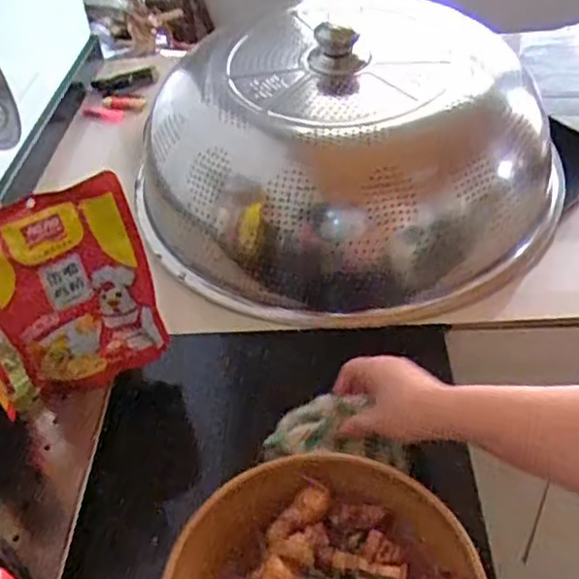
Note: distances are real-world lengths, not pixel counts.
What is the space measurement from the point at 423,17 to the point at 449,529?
2.223 feet

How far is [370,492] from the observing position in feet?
1.750

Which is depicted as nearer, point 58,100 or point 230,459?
point 230,459

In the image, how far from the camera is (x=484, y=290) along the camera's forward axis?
2.576 feet

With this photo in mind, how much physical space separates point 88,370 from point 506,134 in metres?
0.555

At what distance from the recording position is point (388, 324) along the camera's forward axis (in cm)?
75.3

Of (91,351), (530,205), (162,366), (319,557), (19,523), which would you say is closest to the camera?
(319,557)

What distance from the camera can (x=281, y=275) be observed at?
816 mm

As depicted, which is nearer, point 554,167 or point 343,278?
point 343,278

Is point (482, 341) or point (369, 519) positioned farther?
point (482, 341)

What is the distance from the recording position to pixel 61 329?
2.122 feet

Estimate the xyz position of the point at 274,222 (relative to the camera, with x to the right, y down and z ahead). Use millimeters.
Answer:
(-16, -73, 733)

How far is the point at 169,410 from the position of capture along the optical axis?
30.21 inches

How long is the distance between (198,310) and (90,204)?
0.800 ft

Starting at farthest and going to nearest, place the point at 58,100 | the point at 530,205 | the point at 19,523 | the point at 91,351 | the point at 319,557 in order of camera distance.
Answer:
1. the point at 58,100
2. the point at 530,205
3. the point at 91,351
4. the point at 19,523
5. the point at 319,557

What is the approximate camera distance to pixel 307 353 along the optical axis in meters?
0.771

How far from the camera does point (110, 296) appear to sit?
0.647m

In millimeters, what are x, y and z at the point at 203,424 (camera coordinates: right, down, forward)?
(-99, 155, 777)

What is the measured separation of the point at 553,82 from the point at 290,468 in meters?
0.851

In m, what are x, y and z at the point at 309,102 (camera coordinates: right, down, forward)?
(0.023, -0.215, 0.769)

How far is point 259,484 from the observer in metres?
0.542

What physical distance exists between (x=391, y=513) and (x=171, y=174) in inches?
19.25

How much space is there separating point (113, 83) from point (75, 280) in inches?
27.61
